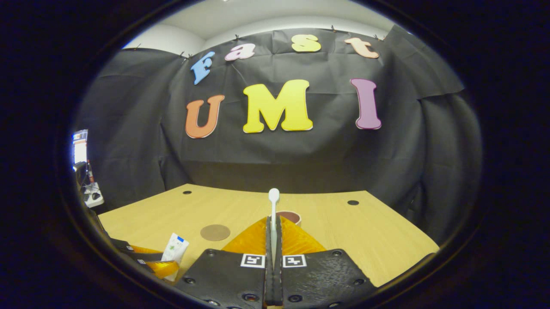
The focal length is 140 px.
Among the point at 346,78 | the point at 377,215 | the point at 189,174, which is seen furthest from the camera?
the point at 189,174

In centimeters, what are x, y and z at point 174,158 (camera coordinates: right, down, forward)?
(-71.5, 0.2, 76.0)

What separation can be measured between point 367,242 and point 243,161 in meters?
0.677

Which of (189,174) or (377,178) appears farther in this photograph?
(189,174)

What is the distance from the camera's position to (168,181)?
75.9 centimetres

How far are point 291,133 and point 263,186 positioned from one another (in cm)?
35.3

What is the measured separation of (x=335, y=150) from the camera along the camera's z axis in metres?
0.613

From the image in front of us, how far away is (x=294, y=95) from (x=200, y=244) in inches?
31.32

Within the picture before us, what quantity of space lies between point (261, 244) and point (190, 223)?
0.450 metres

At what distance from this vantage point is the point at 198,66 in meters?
0.732

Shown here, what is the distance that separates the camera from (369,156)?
59.2 cm

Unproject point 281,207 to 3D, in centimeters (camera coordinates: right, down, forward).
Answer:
(1.8, 23.8, 54.6)

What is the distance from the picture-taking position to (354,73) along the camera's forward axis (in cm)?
52.6

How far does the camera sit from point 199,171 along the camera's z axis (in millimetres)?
774

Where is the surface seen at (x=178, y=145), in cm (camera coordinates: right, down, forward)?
(-68.1, -9.9, 76.9)

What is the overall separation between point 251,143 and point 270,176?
0.215 meters

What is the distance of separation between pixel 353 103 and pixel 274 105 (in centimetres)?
40.2

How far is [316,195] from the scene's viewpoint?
2.157 ft

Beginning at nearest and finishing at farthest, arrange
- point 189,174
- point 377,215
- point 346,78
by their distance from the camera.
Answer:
point 377,215
point 346,78
point 189,174

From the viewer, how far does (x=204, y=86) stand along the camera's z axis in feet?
2.443

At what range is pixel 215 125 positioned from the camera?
2.404ft

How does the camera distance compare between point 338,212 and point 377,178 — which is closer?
point 338,212

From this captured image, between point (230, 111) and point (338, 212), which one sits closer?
point (338, 212)
